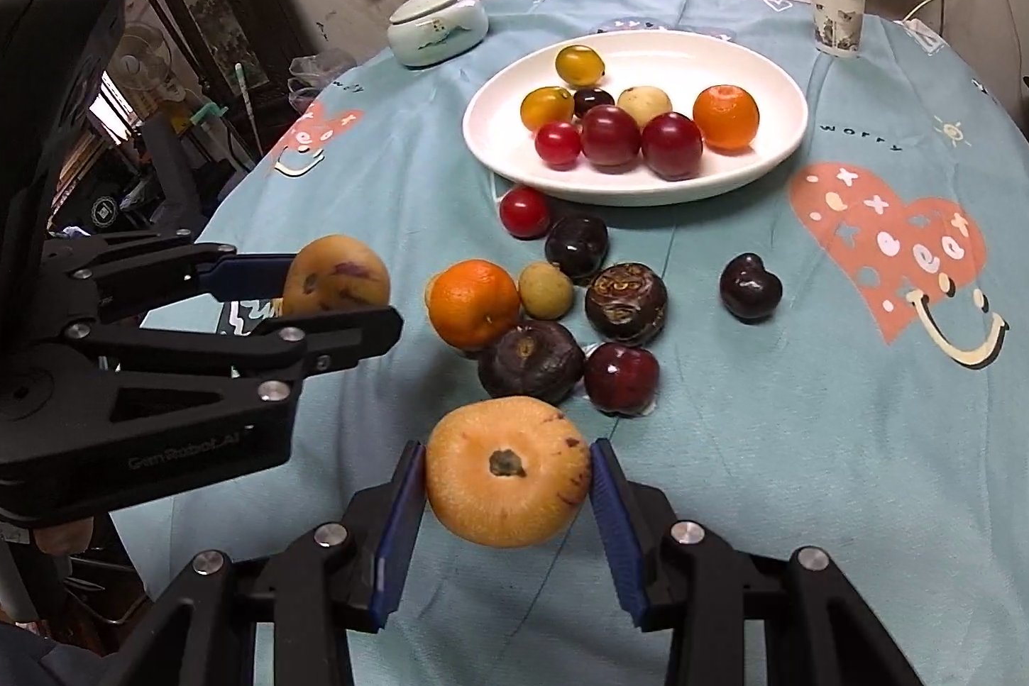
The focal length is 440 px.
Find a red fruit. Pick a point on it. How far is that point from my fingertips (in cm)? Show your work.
Where the fingertips would meet: at (514, 461), depth ≈ 12.9 cm
Red fruit: at (526, 215), depth ≈ 24.5 cm
Forward = object depth − fingertip depth = 24.5 − 12.9 = 11.6 cm
Right of the fingertips ≈ 0.8 cm
Down from the fingertips ≈ -10.9 cm
Distance = √(forward² + right² + down²) = √(11.6² + 0.8² + (-10.9)²) = 15.9 cm
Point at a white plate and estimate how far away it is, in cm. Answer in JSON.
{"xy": [684, 64], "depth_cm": 30.4}
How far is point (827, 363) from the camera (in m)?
0.166
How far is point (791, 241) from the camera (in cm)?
20.1
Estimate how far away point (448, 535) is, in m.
0.177
